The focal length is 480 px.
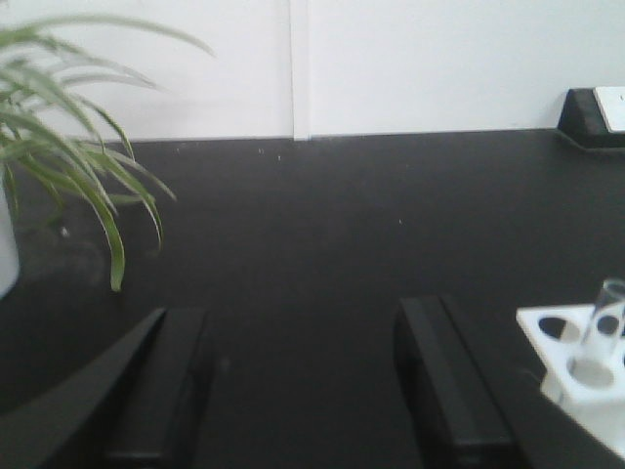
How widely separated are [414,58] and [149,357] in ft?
2.401

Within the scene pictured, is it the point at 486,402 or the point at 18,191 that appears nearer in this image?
the point at 486,402

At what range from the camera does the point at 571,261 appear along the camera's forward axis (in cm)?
50.4

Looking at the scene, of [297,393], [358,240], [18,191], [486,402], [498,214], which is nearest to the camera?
[486,402]

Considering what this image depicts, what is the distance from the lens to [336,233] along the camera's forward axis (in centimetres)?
55.0

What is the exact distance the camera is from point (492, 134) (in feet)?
2.620

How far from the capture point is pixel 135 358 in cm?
9.2

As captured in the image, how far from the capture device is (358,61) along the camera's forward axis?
743mm

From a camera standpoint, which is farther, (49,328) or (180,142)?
(180,142)

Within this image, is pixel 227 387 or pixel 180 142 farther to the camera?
pixel 180 142

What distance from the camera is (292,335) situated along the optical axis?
0.414 metres

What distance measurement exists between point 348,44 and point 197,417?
2.307ft

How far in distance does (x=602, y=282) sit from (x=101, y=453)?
517 millimetres

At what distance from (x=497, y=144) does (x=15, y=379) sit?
0.697m

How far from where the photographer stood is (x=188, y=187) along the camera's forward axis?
647 mm

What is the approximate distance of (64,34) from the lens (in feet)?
2.298

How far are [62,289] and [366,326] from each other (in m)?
0.293

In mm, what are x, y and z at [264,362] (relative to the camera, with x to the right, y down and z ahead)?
(-30, 120, 390)

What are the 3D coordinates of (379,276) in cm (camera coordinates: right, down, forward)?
(7.8, 6.2, 48.3)

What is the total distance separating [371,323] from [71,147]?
279mm

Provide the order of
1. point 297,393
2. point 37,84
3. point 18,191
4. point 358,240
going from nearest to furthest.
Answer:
point 297,393 < point 37,84 < point 358,240 < point 18,191

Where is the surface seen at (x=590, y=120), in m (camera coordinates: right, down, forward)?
(0.444, -0.143, 0.747)

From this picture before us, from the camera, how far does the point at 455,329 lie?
98mm
